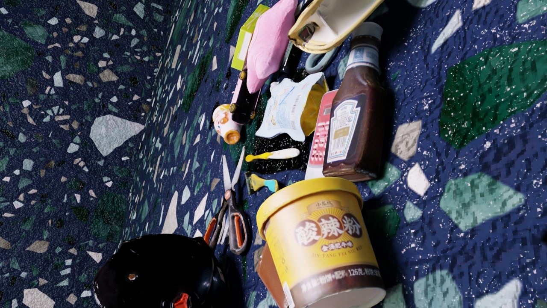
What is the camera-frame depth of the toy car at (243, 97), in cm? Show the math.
Edge pixels: (246, 67), (232, 119)
Actual size parallel to the image plane ≈ 11.3 cm
Apparent size = √((246 - 232)² + (119 - 67)²) = 54 px
Focal length ≈ 390 px
Depth = focal length · actual size / apparent size = 390 · 11.3 / 54 = 81.6 cm
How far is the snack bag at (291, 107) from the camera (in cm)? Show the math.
Edge pixels: (319, 72), (297, 141)
Actual size parallel to the image plane ≈ 12.0 cm
Apparent size = √((319 - 297)² + (141 - 72)²) = 72 px
Depth = focal length · actual size / apparent size = 390 · 12.0 / 72 = 65.0 cm
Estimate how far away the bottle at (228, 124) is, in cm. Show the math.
Edge pixels: (216, 107), (237, 142)
Actual size parallel to the image plane ≈ 8.9 cm
Apparent size = √((237 - 216)² + (142 - 107)²) = 41 px
Depth = focal length · actual size / apparent size = 390 · 8.9 / 41 = 84.7 cm
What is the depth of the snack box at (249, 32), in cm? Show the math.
Edge pixels: (260, 4), (233, 68)
Actual size parallel to the image plane ≈ 14.5 cm
Apparent size = √((260 - 233)² + (68 - 4)²) = 69 px
Depth = focal length · actual size / apparent size = 390 · 14.5 / 69 = 82.0 cm
